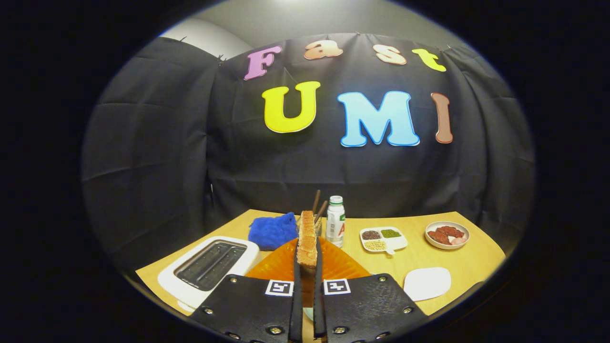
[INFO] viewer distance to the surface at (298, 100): 69.5 cm
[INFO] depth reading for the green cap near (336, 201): 44.1 cm
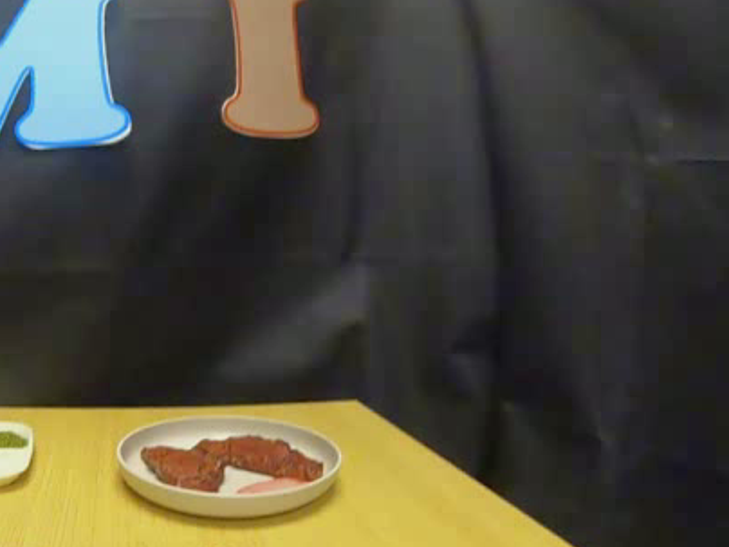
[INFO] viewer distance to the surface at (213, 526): 40.3 cm
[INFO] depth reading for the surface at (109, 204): 70.1 cm
